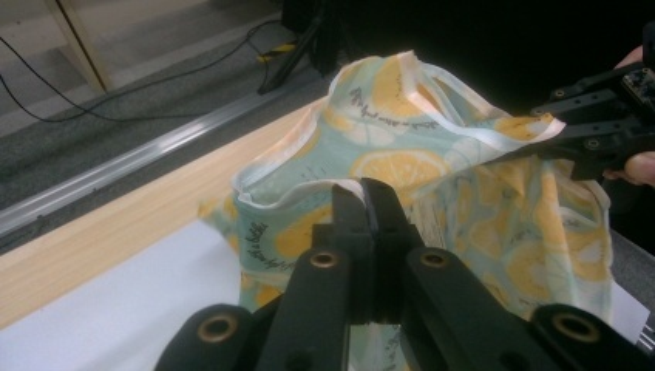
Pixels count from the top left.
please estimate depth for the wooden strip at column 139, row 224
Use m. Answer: 0.457
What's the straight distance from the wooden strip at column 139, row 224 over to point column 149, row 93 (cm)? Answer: 119.7
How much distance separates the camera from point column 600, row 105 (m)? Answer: 0.206
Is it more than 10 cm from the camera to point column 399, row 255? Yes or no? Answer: No.
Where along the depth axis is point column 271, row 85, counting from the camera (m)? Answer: 1.537
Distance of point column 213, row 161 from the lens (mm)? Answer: 532
